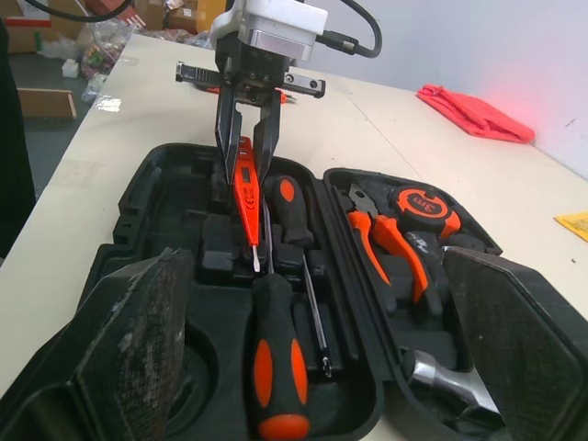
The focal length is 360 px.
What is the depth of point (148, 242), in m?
0.24
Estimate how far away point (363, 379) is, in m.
0.19
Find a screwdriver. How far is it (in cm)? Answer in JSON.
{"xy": [280, 380], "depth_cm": 17.4}
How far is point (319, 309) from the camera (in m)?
0.23
